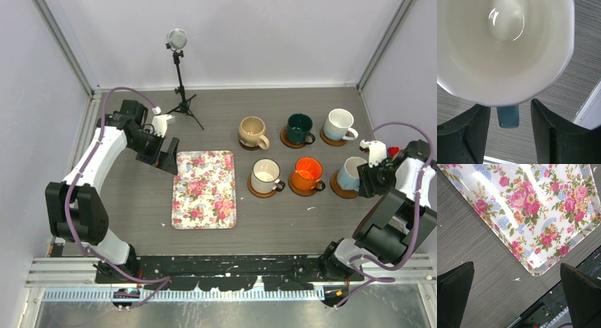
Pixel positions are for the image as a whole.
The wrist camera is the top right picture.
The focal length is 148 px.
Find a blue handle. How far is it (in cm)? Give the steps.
Pixel: (508, 116)
Edge pixels: (498, 118), (519, 116)
Apparent size = sqrt((519 - 498)^2 + (118 - 116)^2) = 21 px
Real size ≈ 1.7 cm
Distance = focal length * real size / apparent size = 148 * 1.7 / 21 = 12.0 cm
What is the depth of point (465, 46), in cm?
9.6
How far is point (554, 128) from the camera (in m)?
0.073
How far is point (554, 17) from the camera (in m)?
0.076
